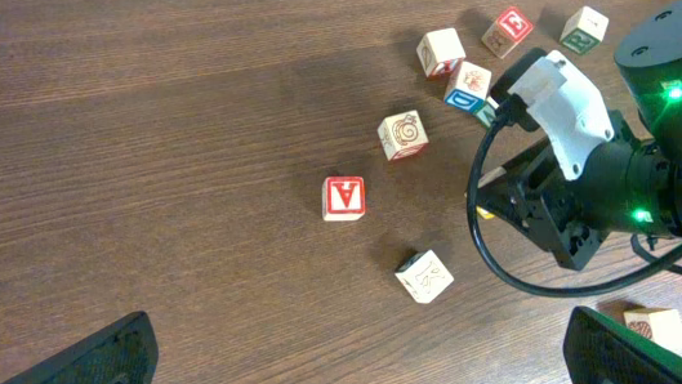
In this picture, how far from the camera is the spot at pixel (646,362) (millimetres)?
68 mm
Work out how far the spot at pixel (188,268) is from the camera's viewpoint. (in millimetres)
329 mm
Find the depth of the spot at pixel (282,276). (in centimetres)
33.8 cm
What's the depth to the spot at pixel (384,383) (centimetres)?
33.0 cm
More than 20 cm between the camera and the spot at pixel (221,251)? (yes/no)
yes
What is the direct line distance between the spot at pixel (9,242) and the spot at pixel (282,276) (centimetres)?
19.9 cm
